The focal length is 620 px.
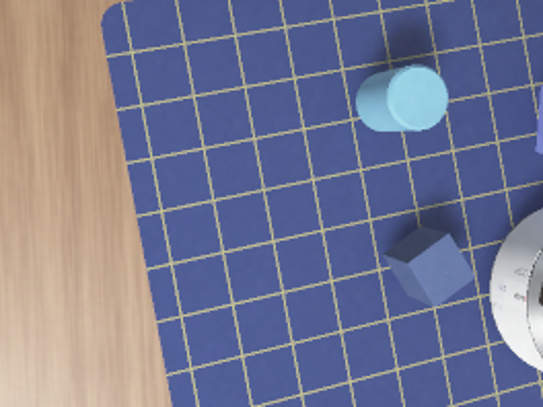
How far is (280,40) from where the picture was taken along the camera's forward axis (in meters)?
0.290

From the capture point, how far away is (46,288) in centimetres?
27.0

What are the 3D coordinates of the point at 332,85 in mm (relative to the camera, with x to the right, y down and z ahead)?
(29, -57, 300)

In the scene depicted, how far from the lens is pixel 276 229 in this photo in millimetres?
298

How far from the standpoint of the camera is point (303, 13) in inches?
11.50

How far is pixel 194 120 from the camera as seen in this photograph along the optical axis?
0.925 feet

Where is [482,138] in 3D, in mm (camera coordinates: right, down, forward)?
(104, -33, 324)

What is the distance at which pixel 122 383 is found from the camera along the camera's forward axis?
28.4 centimetres

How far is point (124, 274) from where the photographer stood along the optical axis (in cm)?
28.0

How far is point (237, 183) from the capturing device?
0.953 ft

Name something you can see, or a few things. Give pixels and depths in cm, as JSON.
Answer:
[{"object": "cube", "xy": [428, 266], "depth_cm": 29.4}, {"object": "cylinder", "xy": [402, 99], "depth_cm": 27.3}]

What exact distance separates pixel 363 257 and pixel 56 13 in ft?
0.606
